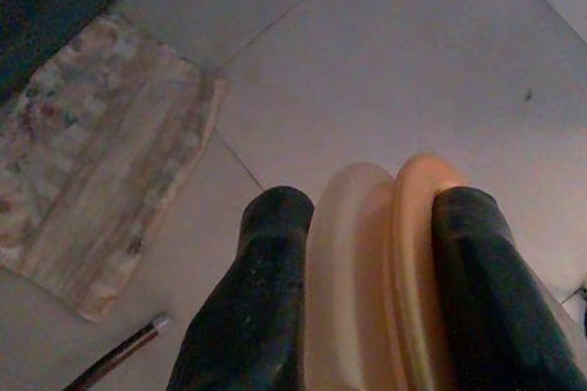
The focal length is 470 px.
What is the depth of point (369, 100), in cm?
60.3
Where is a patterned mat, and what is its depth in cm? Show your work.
Location: (94, 182)
Endpoints: (10, 268), (153, 40)
Size in pixels = sqrt((153 - 10)**2 + (268 - 40)**2) = 269 px
Real size ~ 35.8 cm
Distance from the camera = focal length * real size / size in pixels = 470 * 35.8 / 269 = 62.6 cm
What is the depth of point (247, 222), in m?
0.083
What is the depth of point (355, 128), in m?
0.601
